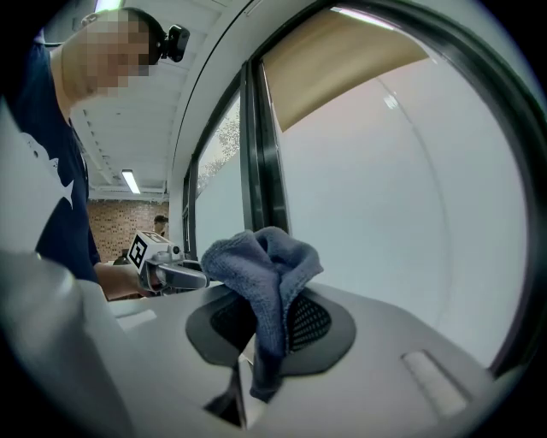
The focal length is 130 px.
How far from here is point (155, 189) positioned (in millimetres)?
2978

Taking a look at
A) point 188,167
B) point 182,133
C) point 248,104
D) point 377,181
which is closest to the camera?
point 377,181

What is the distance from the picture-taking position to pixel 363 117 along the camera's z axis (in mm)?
261

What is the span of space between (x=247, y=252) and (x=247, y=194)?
1.505 feet

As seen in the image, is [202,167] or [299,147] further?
[202,167]

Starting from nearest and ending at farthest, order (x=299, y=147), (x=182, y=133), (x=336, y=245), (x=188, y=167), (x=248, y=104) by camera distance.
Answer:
(x=336, y=245) < (x=299, y=147) < (x=248, y=104) < (x=182, y=133) < (x=188, y=167)

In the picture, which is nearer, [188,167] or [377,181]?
[377,181]

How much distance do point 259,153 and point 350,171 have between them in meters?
0.365

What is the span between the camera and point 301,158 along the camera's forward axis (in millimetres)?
410

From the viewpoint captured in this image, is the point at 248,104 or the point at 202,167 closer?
the point at 248,104

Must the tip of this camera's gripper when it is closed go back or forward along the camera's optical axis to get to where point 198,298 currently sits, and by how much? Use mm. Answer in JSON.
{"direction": "back", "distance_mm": 45}

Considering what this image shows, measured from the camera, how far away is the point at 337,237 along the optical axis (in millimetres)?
325

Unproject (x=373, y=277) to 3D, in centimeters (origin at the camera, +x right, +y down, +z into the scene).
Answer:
(24.3, 15.3, 25.0)

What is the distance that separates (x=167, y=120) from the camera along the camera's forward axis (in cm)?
120.6

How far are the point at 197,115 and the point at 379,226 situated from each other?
6.662 ft

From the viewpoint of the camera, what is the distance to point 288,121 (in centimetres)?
43.4

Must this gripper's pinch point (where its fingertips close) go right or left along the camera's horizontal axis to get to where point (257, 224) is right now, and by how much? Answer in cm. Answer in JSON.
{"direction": "left", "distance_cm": 5.1}

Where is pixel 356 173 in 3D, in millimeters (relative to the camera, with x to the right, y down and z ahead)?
(215, -107, 290)

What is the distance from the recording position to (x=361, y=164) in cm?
27.9

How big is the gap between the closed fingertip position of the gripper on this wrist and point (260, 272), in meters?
0.034

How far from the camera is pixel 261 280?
0.245 ft

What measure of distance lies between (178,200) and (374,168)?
3275mm

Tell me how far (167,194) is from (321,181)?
4548 mm

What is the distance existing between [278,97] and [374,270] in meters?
0.728

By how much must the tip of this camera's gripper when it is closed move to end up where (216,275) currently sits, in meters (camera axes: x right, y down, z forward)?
(-0.029, -0.014, -0.032)

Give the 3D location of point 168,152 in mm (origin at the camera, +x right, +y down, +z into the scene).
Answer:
(-1851, -1102, 1790)

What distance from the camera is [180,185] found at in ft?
8.509
